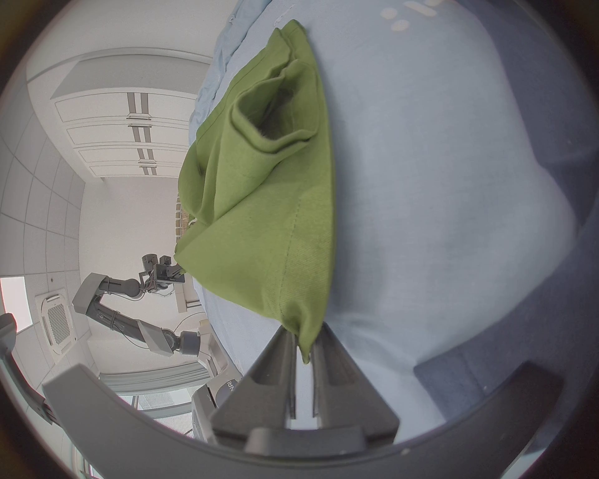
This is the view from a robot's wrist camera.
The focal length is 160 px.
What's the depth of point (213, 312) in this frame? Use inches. 14.6 in
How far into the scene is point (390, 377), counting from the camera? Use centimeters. 5.4 cm
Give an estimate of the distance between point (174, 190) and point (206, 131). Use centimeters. 269.9 cm
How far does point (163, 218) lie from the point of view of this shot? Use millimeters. 2181 mm
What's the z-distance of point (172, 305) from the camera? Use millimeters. 2488 mm
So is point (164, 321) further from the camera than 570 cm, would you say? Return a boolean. False
